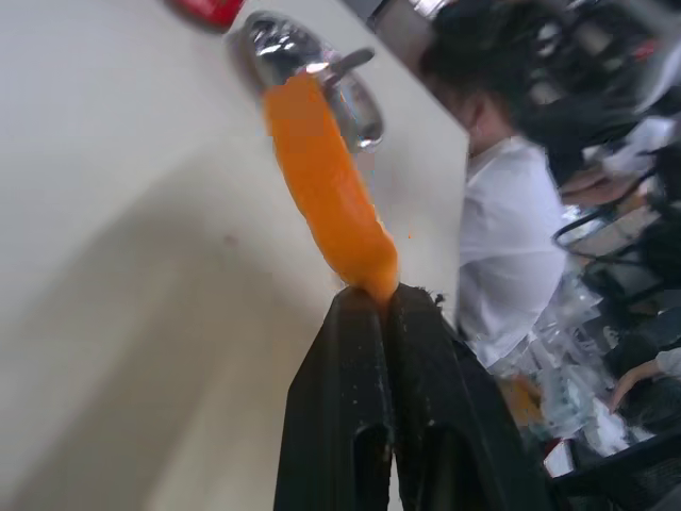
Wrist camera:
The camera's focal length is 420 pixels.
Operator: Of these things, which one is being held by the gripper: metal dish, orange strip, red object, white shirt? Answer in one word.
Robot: Strip
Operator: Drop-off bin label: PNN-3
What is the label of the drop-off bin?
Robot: The drop-off bin is labelled PNN-3.
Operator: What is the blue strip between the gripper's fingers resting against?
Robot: The strip held in the gripper is orange, not blue, and it is held up above the table.
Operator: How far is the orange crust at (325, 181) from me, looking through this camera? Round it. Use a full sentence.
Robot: From where the picture was taken, the orange crust at (325, 181) is about 8 cm away.
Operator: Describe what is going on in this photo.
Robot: A black gripper is holding a curved orange strip above a pale tabletop. A shiny metal dish with a utensil resting in it and part of a red object are on the table. In the blurry background there are people, one in a white top, and a cluttered area.
